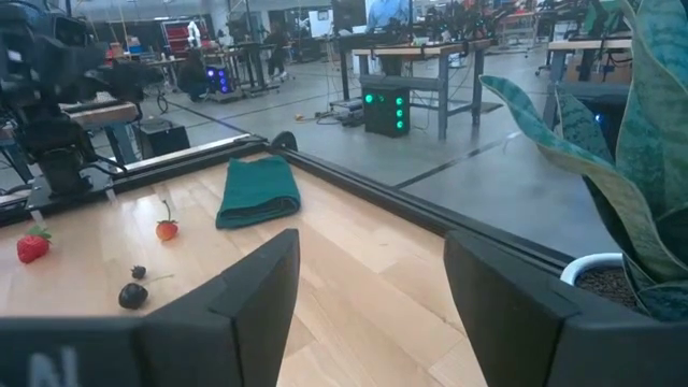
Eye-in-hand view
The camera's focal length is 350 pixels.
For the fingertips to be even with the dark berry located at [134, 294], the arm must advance 7.6 in.
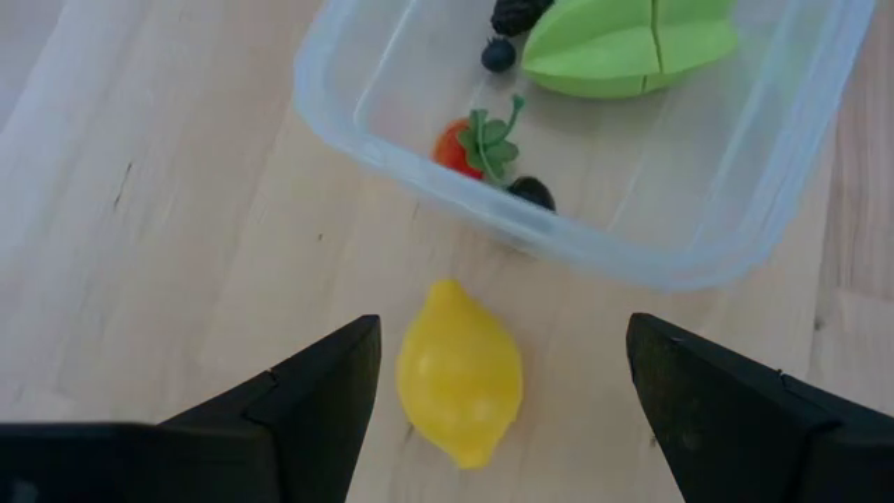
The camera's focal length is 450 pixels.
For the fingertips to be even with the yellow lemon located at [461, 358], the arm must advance 1.2 in.
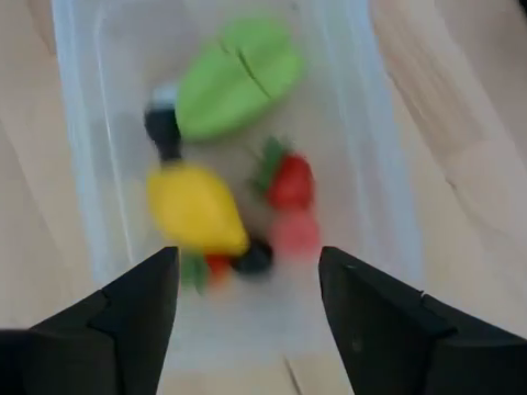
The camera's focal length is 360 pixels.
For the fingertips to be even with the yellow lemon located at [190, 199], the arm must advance 2.7 in.
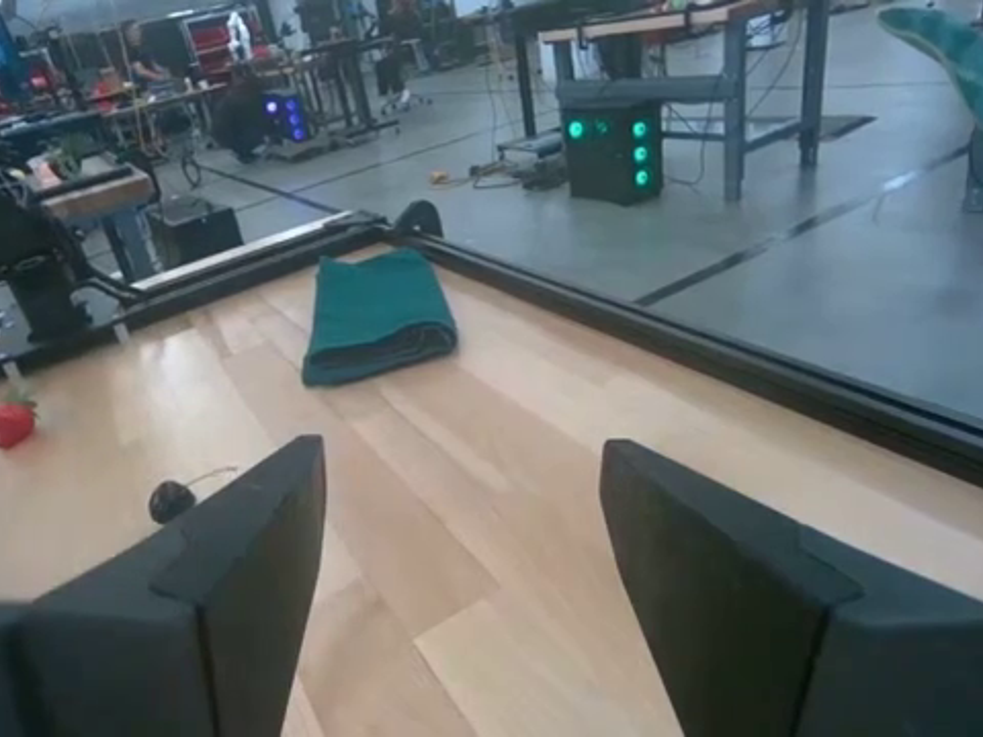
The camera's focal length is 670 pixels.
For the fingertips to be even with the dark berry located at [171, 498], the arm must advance 9.2 in.
